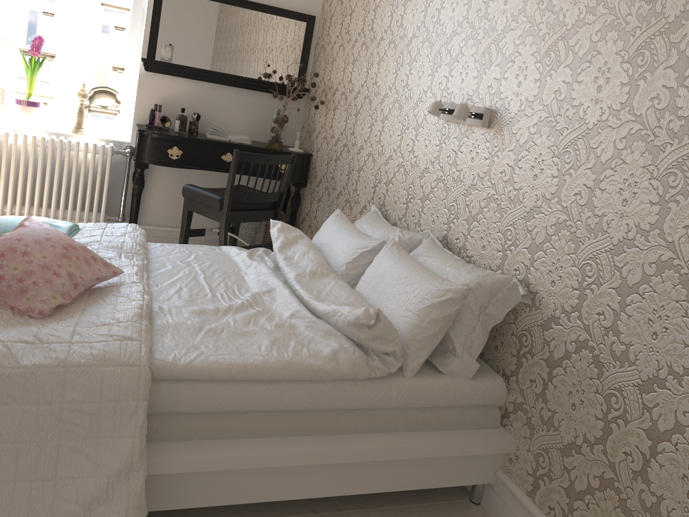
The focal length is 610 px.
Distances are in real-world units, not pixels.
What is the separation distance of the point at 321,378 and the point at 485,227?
83 cm

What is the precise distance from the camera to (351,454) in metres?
1.72

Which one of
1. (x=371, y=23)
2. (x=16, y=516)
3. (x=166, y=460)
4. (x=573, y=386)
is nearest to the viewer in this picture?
(x=16, y=516)

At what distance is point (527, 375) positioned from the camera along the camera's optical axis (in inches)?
74.9

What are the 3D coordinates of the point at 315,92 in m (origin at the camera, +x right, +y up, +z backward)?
(-0.20, 1.12, -4.01)

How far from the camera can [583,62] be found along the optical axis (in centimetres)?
173

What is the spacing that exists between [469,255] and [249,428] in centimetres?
101

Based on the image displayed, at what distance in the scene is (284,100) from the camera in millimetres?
4046

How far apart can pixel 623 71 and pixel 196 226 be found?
10.4ft

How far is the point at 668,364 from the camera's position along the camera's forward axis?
1444 mm

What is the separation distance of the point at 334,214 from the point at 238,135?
1.49 m

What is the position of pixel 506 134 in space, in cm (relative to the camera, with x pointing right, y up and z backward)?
(56, 43, -205)

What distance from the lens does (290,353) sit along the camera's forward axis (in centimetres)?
173

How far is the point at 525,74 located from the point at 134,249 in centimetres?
150

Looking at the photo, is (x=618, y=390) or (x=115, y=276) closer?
(x=618, y=390)

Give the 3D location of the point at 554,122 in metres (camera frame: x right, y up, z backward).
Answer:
(0.65, 0.42, -1.83)

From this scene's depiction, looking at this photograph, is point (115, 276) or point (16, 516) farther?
point (115, 276)

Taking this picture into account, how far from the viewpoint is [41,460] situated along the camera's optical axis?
1.40m

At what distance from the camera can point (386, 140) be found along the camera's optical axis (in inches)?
116

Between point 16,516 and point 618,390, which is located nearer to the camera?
point 16,516

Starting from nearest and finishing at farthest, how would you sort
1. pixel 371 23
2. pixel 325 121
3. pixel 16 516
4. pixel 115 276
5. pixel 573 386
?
pixel 16 516, pixel 573 386, pixel 115 276, pixel 371 23, pixel 325 121

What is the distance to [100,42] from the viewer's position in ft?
11.9

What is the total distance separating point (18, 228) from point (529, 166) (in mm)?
1586
